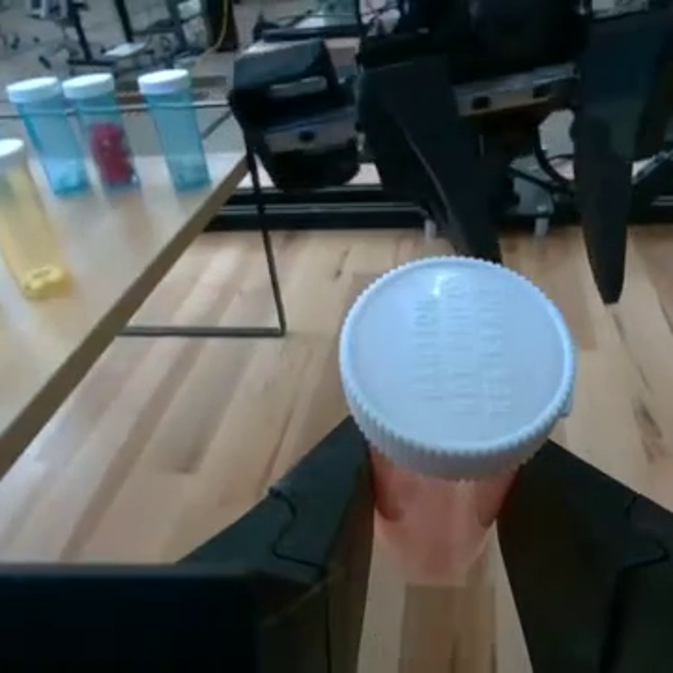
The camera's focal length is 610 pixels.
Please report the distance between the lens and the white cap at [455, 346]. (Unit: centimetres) Approximately 6.8 centimetres.
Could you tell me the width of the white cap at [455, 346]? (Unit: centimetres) Approximately 2.6 centimetres.
